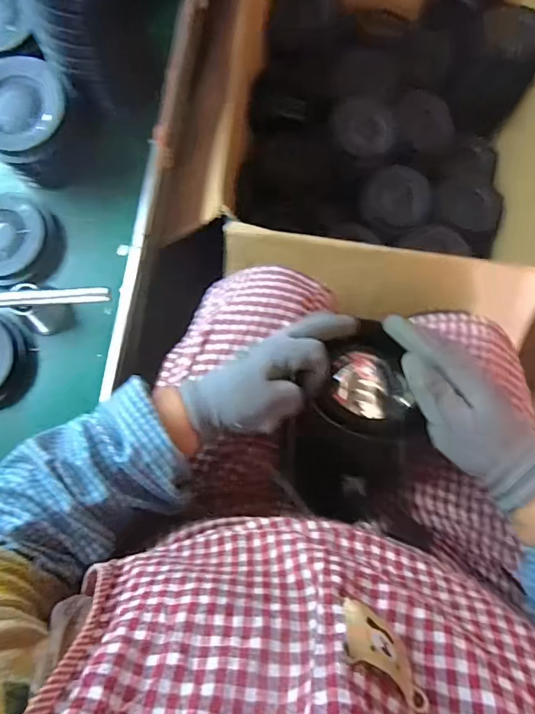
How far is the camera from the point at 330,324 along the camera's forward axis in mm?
412

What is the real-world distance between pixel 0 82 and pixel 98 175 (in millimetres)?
160

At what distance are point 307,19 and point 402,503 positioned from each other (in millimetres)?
845

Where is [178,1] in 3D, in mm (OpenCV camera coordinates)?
(-129, -505, 650)

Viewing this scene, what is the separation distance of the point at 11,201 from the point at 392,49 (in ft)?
2.31

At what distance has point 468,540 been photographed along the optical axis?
1.404 ft

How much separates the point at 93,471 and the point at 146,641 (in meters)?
0.14

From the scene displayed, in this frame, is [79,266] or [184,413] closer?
[184,413]

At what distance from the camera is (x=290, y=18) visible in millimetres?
843

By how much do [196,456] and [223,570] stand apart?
0.17 meters

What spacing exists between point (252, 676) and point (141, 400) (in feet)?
0.65

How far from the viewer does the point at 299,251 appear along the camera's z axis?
24.34 inches

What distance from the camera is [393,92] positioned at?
2.869 feet

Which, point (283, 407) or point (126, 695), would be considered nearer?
point (126, 695)

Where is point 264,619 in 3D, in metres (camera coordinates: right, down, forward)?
(-0.002, 0.135, 0.238)

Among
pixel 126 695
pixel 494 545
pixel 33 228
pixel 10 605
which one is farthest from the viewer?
pixel 33 228

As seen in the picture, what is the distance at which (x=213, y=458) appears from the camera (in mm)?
437

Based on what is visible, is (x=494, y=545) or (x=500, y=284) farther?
(x=500, y=284)

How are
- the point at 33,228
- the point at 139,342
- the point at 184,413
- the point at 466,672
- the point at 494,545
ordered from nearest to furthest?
the point at 466,672
the point at 184,413
the point at 494,545
the point at 33,228
the point at 139,342

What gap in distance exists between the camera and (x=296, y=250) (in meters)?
0.62

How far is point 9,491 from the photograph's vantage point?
1.033 feet

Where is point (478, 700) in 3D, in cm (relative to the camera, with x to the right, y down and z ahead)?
(9.5, 15.7, 22.0)

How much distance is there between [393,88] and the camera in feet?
2.86
